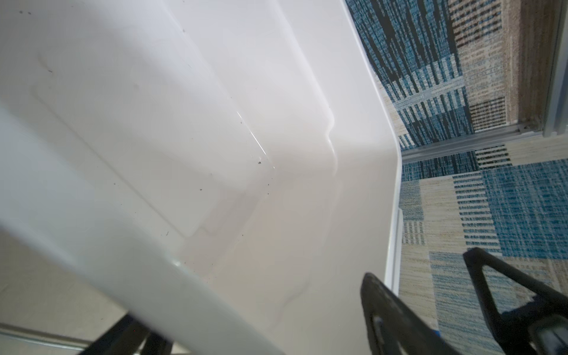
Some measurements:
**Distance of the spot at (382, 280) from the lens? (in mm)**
144 mm

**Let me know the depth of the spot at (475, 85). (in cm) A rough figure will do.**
46 cm

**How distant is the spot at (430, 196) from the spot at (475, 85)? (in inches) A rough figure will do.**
12 in

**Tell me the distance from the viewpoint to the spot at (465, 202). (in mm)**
561 mm

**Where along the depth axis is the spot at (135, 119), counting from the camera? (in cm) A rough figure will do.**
20 cm

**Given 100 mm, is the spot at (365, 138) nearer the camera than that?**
no

